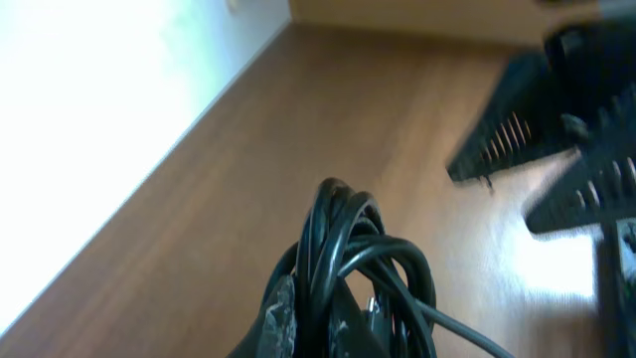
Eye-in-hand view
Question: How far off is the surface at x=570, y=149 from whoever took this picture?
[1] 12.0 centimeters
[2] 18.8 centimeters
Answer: 2

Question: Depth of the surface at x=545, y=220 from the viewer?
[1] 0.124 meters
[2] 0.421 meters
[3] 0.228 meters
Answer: 1

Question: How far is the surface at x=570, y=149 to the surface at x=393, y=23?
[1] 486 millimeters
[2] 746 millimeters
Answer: 2

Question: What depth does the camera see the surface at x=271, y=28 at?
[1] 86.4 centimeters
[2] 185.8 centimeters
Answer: 1

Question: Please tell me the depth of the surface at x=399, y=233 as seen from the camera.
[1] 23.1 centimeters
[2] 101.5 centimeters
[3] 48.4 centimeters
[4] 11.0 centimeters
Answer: 3

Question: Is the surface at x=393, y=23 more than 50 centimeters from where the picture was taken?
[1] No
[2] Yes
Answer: 2

